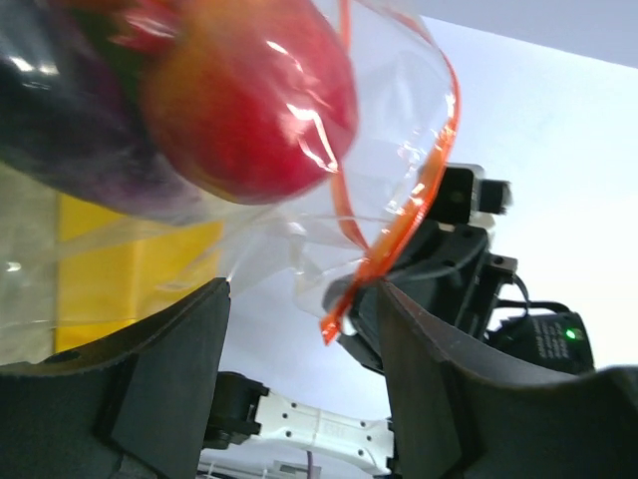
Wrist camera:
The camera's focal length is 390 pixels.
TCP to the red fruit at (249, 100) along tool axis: 0.7 inches
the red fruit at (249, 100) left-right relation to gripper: left
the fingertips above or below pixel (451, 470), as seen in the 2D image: above
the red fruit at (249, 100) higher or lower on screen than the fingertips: higher
